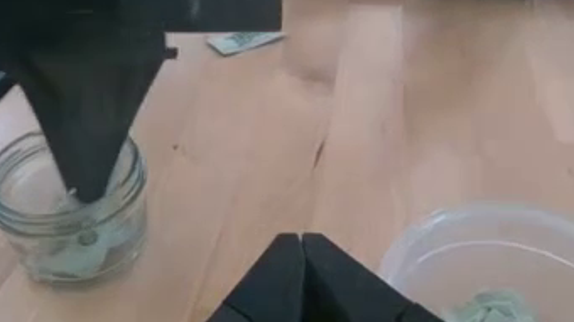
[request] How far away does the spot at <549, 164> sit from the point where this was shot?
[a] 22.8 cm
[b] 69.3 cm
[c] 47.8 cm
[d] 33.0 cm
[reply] [d]
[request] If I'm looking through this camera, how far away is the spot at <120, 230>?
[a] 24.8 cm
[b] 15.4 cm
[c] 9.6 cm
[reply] [a]
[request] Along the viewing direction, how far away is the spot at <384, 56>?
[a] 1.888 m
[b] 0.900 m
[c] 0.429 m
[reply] [c]
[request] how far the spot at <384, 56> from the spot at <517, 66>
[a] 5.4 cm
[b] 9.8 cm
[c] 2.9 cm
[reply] [b]
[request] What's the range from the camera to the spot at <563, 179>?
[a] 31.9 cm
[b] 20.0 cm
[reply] [a]
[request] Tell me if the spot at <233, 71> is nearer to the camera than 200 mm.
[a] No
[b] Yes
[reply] [a]
